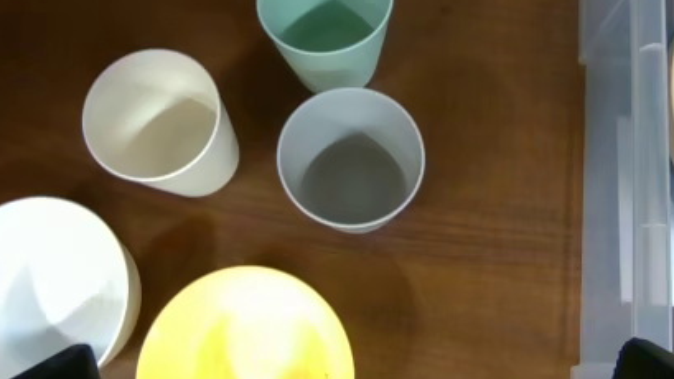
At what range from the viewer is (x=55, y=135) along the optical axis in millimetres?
394

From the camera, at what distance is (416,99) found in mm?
375

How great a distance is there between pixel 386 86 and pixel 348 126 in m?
0.067

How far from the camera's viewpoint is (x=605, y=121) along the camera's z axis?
329 millimetres

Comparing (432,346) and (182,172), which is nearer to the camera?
(182,172)

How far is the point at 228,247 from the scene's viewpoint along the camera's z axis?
36.2 centimetres

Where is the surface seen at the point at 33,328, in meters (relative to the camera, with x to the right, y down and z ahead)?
(-0.197, 0.091, 0.358)

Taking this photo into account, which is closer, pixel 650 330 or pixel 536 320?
pixel 650 330

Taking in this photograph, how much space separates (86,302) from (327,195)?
173mm

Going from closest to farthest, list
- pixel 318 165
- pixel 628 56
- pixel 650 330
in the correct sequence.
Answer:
pixel 650 330 → pixel 628 56 → pixel 318 165

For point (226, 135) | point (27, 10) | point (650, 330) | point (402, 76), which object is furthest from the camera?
point (27, 10)

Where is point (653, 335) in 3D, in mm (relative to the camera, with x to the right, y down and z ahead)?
(123, 57, 201)

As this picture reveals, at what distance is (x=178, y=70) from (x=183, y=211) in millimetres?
102

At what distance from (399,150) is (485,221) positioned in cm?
7.7

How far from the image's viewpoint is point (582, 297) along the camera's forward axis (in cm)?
33.4

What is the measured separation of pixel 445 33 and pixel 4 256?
1.093 feet

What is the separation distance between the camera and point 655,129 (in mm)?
219

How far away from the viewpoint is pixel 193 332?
0.328m

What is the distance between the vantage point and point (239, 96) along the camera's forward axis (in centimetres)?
38.8

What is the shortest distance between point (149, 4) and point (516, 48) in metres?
0.278

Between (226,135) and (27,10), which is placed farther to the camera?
(27,10)

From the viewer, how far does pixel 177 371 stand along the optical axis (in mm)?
323

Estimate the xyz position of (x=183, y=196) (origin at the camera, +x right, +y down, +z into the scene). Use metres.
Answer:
(-0.105, 0.005, 0.373)
